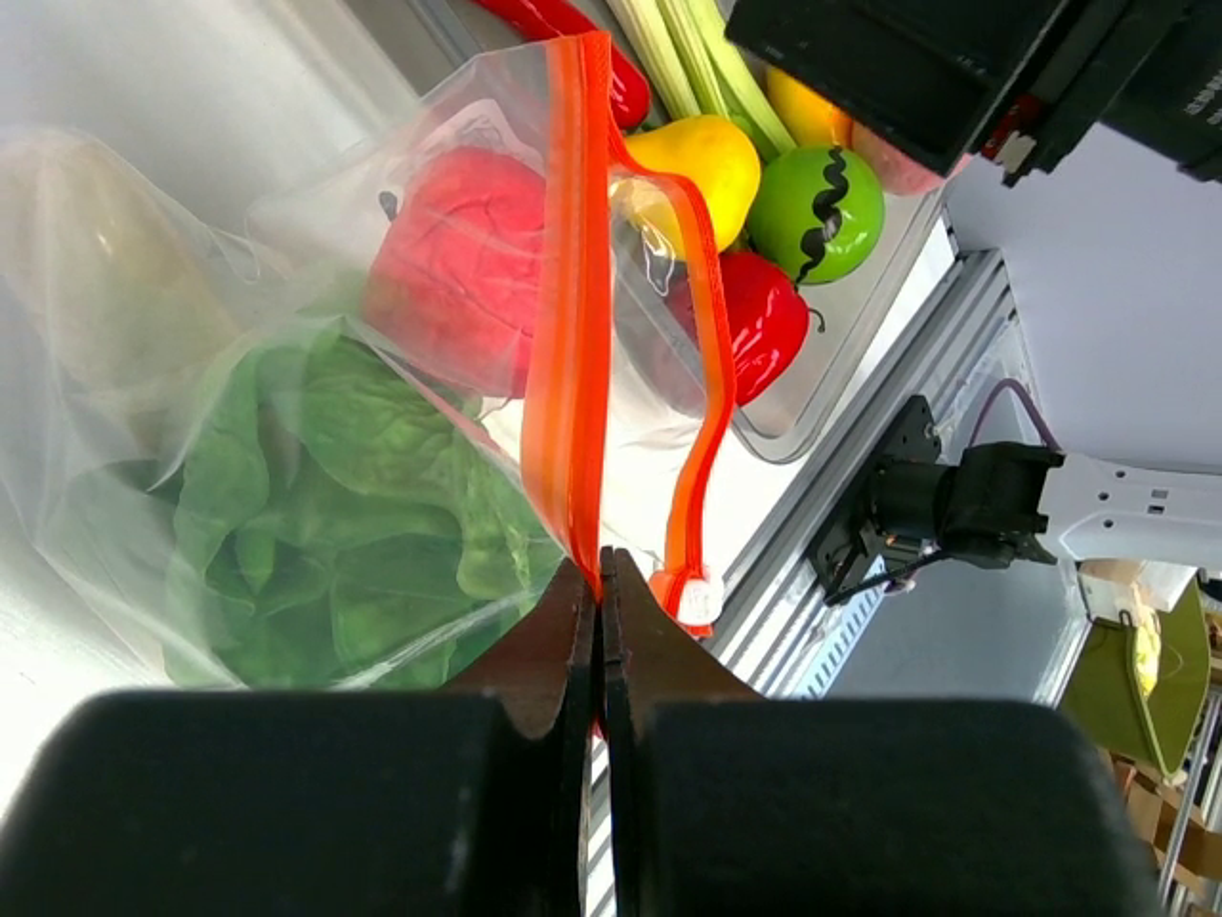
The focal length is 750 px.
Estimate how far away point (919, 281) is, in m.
0.665
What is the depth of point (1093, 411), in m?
0.818
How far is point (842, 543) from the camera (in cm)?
59.9
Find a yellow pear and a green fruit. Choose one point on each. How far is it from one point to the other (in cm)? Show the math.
Yellow pear: pixel (701, 148), depth ≈ 38.5 cm
Green fruit: pixel (816, 211), depth ≈ 42.5 cm
Difference in the image plane ≈ 7.3 cm
Depth difference = 42.5 − 38.5 = 4.0 cm
Total distance = √(difference in the image plane² + depth difference²) = √(7.3² + 4.0²) = 8.3 cm
